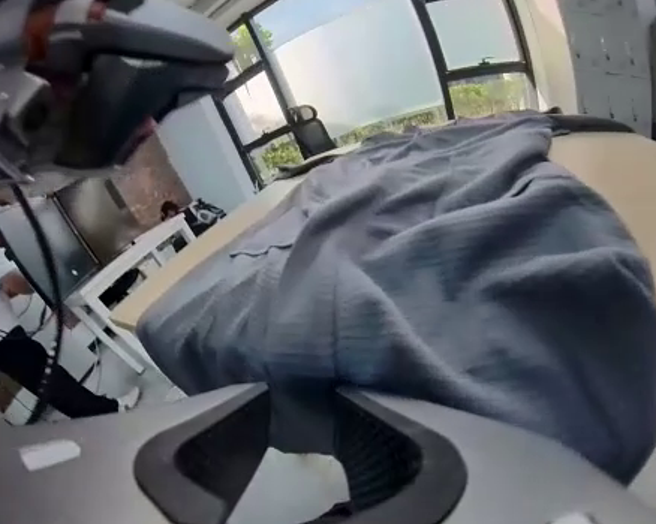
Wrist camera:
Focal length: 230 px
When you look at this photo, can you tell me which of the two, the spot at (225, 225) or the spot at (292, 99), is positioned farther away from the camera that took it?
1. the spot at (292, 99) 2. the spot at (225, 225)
1. the spot at (292, 99)

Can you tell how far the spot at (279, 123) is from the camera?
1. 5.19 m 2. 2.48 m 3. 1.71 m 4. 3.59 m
2. 2.48 m

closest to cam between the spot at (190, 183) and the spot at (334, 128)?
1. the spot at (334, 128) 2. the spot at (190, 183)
1. the spot at (334, 128)

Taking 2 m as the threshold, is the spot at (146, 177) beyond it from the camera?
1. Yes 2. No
1. Yes

